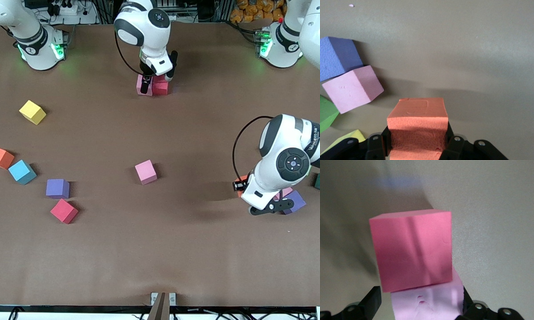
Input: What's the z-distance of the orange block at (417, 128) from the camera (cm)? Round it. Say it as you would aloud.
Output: thirteen centimetres
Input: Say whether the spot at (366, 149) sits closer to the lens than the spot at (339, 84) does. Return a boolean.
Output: true
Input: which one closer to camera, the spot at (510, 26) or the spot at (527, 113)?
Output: the spot at (510, 26)
